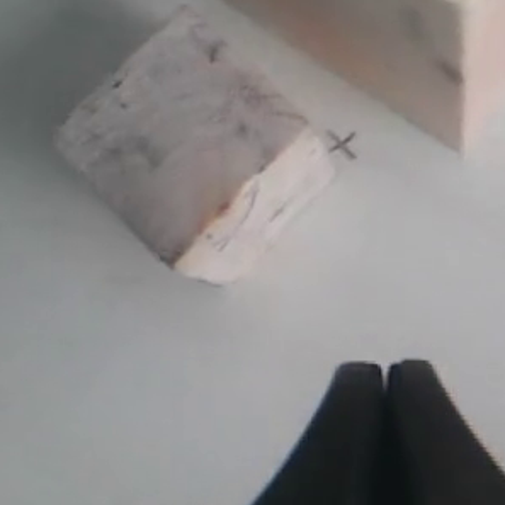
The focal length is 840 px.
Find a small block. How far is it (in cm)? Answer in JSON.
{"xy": [191, 147], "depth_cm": 16.6}
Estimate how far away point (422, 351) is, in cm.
19.3
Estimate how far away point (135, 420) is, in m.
0.20
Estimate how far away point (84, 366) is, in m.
0.20
